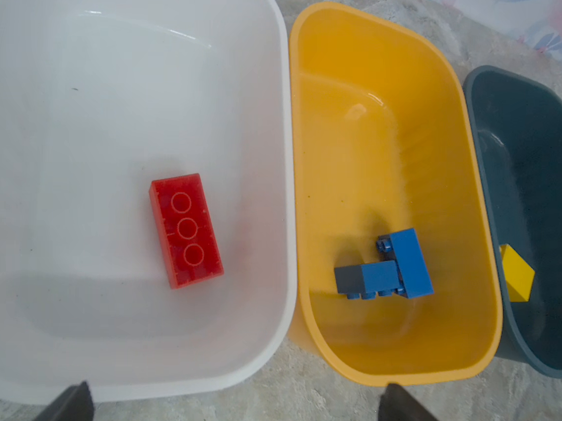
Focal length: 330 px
(1) Pushing it toward the image centre, which direction does the smooth yellow-orange plastic tub at (385, 152) go: right or left?
Solution: left
(2) Would a gripper nudging the long glossy red plastic brick at (178, 199) straight to the image's closest side edge push it left or right?
Solution: left
(3) If a perception system reported the yellow cube brick at (519, 273)'s side relative to the gripper in the camera view with left and right swapped by a bug, which side would it report, right or left?
Solution: left
(4) Ranked by vertical place in the image, with rank 1 nearest the top edge, which of the long glossy red plastic brick at (178, 199) or the yellow cube brick at (519, 273) has the lower-numbered rank?
Solution: the long glossy red plastic brick
(5) In a right-to-left scan of the image, is the yellow cube brick at (519, 273) met after or before the midpoint?
Solution: before
